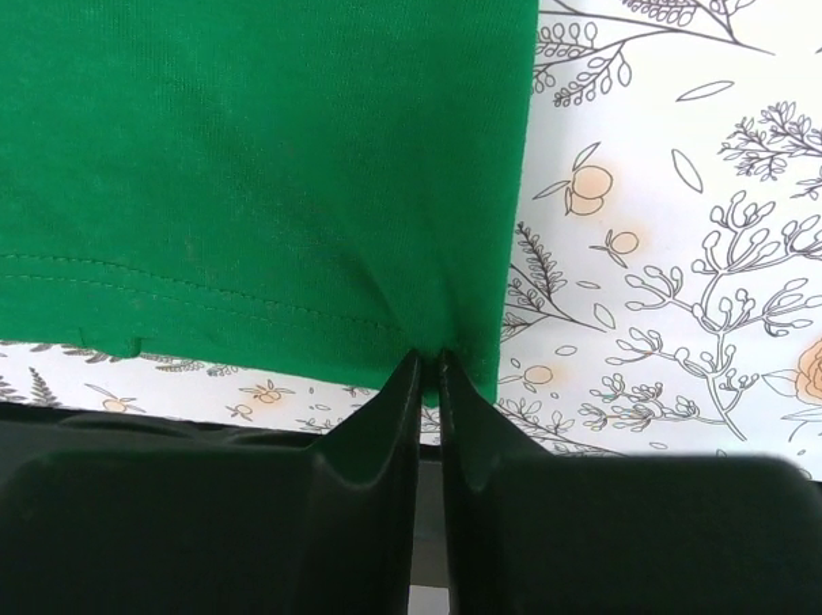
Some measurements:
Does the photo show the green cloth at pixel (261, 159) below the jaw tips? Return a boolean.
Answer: False
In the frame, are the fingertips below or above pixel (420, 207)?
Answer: Below
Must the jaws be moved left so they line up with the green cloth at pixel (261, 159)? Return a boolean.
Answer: True
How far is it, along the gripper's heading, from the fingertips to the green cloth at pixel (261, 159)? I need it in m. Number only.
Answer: 0.025
